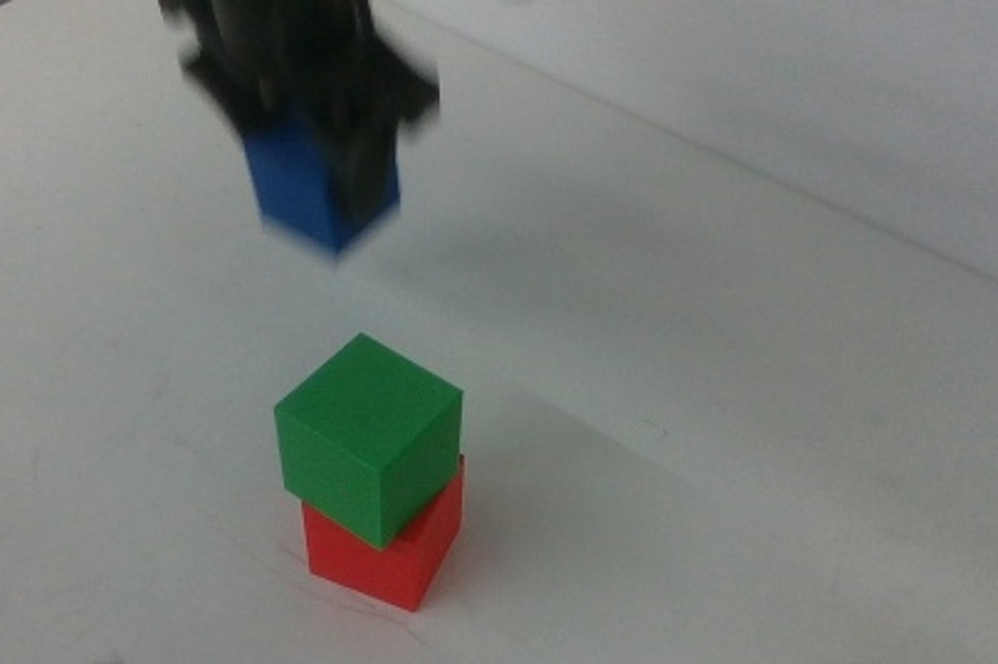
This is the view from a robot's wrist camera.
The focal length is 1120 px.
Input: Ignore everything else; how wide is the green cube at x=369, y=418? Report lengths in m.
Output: Roughly 0.069 m
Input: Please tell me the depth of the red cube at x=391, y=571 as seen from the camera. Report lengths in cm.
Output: Roughly 45.9 cm
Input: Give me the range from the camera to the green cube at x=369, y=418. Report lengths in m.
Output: Roughly 0.412 m
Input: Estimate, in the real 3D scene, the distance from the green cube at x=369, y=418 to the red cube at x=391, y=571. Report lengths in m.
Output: Roughly 0.078 m
